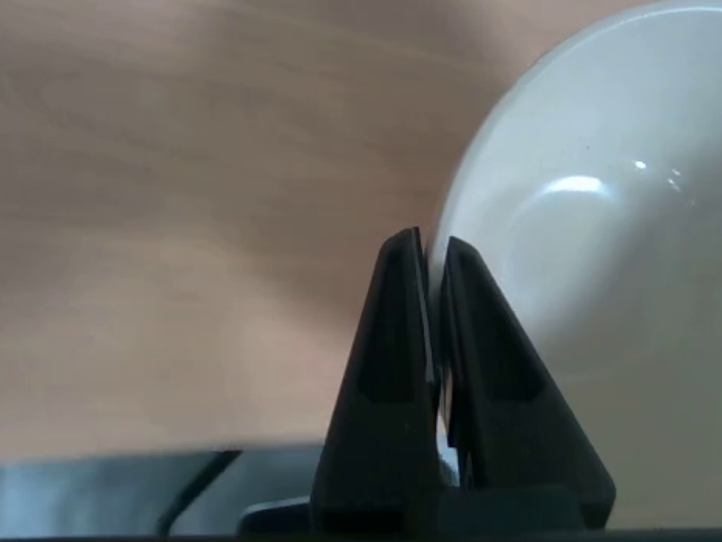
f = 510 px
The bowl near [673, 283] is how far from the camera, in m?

approx. 0.167m

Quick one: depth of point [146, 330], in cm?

approx. 14.8cm

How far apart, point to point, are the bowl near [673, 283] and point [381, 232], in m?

approx. 0.102m

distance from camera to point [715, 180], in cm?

approx. 15.7cm

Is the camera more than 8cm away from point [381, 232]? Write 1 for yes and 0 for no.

1

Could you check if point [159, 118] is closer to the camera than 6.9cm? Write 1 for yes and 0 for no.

0

